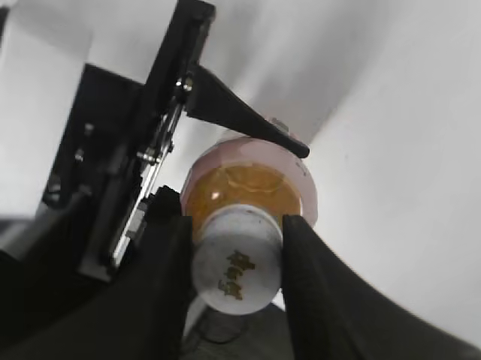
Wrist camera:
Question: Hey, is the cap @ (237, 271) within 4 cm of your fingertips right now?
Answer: Yes.

